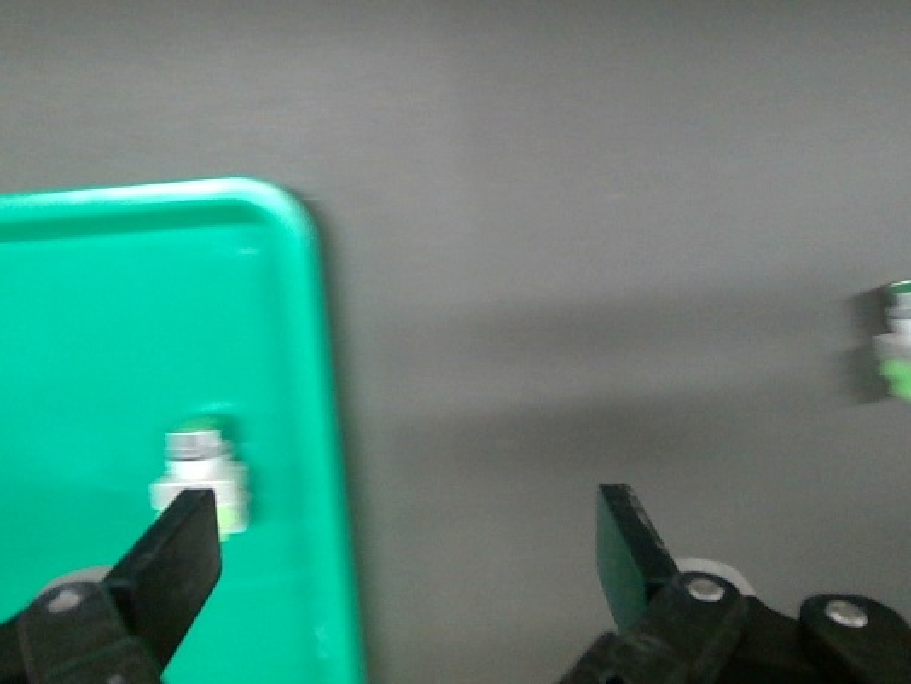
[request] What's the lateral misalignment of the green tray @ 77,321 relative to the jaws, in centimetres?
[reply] Best guess: 20 cm left.
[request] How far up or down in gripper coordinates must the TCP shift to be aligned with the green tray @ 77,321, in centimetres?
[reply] It's 2 cm up in the gripper's frame.
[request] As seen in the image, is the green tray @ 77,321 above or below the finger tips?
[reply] The green tray @ 77,321 appears above the finger tips in the image.
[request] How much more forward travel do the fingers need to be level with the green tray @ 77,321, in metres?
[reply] The green tray @ 77,321: 0.20 m.
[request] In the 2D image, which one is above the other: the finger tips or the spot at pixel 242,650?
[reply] The finger tips appear above the spot at pixel 242,650 in the 2D image.
